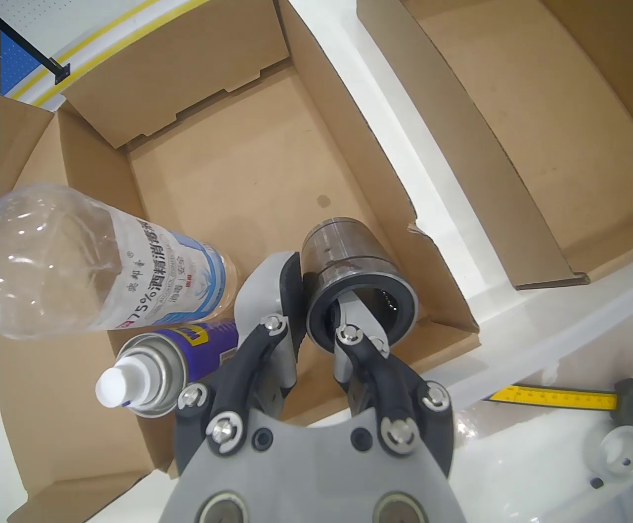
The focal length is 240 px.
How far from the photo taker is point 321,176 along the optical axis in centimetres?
21.7

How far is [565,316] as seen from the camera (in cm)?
17.9

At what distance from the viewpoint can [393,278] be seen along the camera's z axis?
111mm

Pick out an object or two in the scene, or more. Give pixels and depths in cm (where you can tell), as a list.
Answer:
- dark metal cylindrical bearing [351, 257]: 11.9 cm
- clear labelled bottle [98, 268]
- blue spray can [147, 377]: 10.5 cm

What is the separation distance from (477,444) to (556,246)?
0.16 m

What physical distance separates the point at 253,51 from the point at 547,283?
0.31m

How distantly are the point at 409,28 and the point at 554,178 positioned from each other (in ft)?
0.57

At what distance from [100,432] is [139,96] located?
11.15 inches

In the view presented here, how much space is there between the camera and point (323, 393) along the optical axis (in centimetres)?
14.7

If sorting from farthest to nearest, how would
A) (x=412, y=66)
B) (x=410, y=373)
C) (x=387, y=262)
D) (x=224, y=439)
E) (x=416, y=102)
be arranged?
(x=416, y=102) > (x=412, y=66) > (x=387, y=262) > (x=410, y=373) > (x=224, y=439)

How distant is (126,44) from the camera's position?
0.577ft

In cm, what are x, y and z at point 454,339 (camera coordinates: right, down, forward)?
(8.1, 3.9, 13.3)

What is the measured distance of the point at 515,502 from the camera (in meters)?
0.17

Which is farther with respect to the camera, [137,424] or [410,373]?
[137,424]

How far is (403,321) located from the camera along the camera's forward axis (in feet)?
0.40

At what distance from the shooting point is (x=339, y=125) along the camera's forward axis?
0.19 metres

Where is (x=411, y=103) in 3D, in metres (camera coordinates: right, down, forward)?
(0.094, -0.158, 0.215)

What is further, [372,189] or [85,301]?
[372,189]
